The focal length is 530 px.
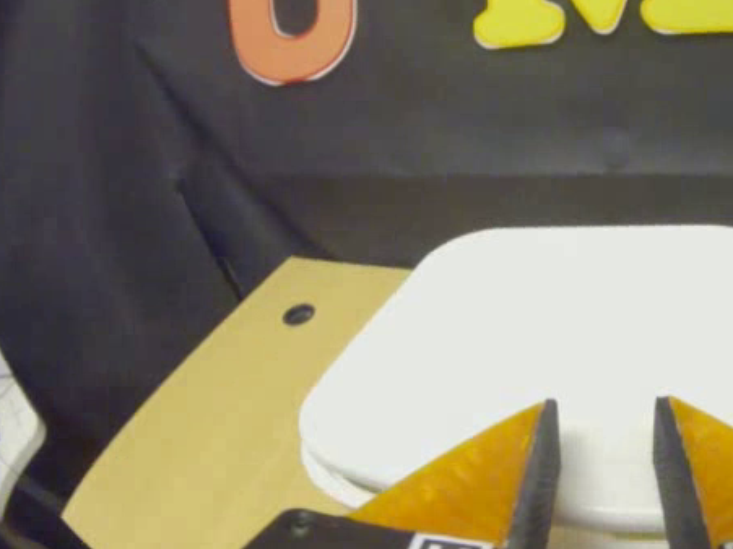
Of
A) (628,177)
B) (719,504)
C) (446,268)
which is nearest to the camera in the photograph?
(719,504)

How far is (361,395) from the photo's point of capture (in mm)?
218

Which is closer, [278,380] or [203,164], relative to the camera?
[278,380]

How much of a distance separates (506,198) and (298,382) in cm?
37.8

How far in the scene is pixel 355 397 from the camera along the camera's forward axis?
0.220m

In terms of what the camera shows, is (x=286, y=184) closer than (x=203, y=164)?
Yes

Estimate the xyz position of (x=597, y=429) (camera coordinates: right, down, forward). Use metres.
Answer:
(0.073, 0.064, 0.161)

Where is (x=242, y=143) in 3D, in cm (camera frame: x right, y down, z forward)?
(-23.1, -23.6, 87.1)

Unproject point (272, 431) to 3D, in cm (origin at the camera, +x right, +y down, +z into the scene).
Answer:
(-13.0, 20.8, 59.0)

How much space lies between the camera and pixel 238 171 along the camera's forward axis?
0.920 m

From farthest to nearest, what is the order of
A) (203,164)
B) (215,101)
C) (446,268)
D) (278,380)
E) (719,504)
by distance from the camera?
(203,164), (215,101), (278,380), (446,268), (719,504)

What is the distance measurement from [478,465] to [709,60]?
494 mm

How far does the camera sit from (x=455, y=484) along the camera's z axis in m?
0.116

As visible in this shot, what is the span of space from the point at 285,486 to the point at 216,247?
27.84 inches

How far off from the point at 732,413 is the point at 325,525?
141 mm

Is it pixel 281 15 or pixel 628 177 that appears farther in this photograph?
pixel 281 15

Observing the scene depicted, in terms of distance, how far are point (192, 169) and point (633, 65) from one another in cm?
85.2

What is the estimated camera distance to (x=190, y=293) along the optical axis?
104.9 cm

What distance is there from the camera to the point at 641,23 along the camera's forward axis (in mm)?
408

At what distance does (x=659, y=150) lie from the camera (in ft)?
1.549

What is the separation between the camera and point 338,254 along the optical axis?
0.900 meters

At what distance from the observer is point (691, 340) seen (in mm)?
176

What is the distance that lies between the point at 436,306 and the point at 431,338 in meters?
0.026
